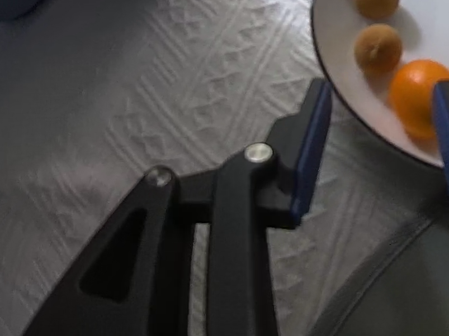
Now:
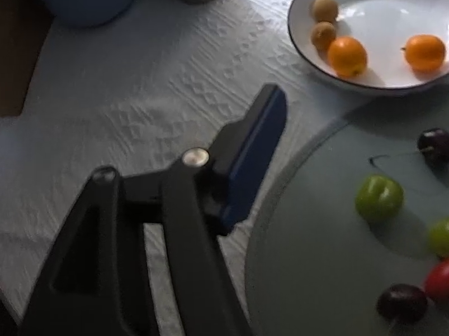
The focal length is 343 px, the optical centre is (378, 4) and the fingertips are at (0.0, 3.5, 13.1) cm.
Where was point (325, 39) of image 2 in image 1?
[383, 60]
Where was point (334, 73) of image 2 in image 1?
[400, 135]
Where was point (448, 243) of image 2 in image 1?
out of view
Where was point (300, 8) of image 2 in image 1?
out of view
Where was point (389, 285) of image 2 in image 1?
out of view
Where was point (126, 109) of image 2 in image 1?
[48, 183]
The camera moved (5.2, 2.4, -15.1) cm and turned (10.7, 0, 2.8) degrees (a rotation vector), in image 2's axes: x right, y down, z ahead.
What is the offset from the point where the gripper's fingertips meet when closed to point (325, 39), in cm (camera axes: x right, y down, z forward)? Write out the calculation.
Same point in image 1: (383, 60)
Lens distortion: small
With the camera's turn undone = (383, 60) rotated by (-10.7, 0, -2.8) degrees = (388, 128)
Shift in y = 128 − 39 = 89 px
Pixels from centre = 128 − 4 = 124 px
Depth = (focal length × move down − pixels from centre × move ahead) / shift = (343 × 2.4 − 124 × (-15.1)) / 89 = (823.2 − (-1872.4)) / 89 = 2695.6 / 89 = 30.3 cm
Right of the camera = (x − centre x) × depth / focal length = (325 − 378) × 30.3 / 343 = -4.7 cm
Down from the camera = (y − centre y) × depth / focal length = (39 − 4) × 30.3 / 343 = 3.1 cm
From the fingertips = (right, down, depth) − fingertips = (-4.7, 3.1, 30.3) − (0.0, 3.5, 13.1) = (-4.7, -0.4, 17.2) cm
Between the fingers? no
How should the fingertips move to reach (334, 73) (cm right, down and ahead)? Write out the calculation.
Same point in image 1: (400, 135)
Lens distortion: small
With the camera's turn undone = (400, 135) rotated by (-10.7, 0, -2.8) degrees = (411, 214)
Shift in y = 214 − 73 = 141 px
Pixels from centre = 214 − 4 = 210 px
Depth = (focal length × move down − pixels from centre × move ahead) / shift = (343 × 2.4 − 210 × (-15.1)) / 141 = (823.2 − (-3171)) / 141 = 3994.2 / 141 = 28.3 cm
Right of the camera = (x − centre x) × depth / focal length = (334 − 378) × 28.3 / 343 = -3.6 cm
Down from the camera = (y − centre y) × depth / focal length = (73 − 4) × 28.3 / 343 = 5.7 cm
From the fingertips = (right, down, depth) − fingertips = (-3.6, 5.7, 28.3) − (0.0, 3.5, 13.1) = (-3.6, 2.2, 15.2) cm
Between the fingers? no
